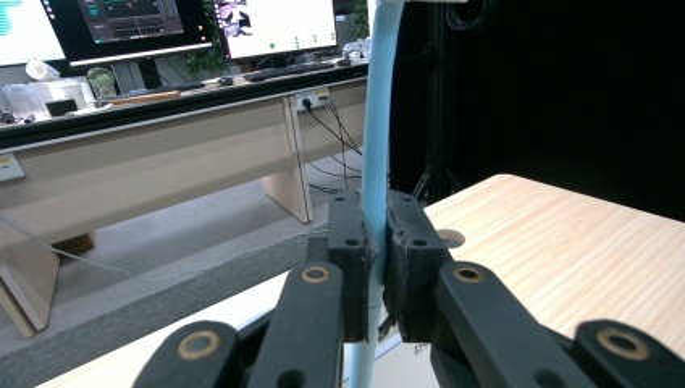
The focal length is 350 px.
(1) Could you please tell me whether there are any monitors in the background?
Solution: Yes, there are.
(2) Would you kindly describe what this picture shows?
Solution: A black robotic gripper holds an upright light blue rod-like object beside a wooden table, with a desk carrying screens and various items in the background.
(3) Which is the far one, pixel x=89, y=204 or the pale blue handle located at x=375, y=146?
Solution: pixel x=89, y=204
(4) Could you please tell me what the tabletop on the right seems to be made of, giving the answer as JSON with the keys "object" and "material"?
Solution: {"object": "tabletop", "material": "wood or wood-look laminate"}
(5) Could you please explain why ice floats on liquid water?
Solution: Ice floats because it is less dense than liquid water.
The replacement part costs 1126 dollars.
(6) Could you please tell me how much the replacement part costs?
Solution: 1126 dollars
(7) Give the 3D distance separating pixel x=89, y=204 and the pale blue handle located at x=375, y=146. In m, please.
Solution: 1.50
(8) From the camera, how far is pixel x=49, y=228 in m?
Solution: 1.23
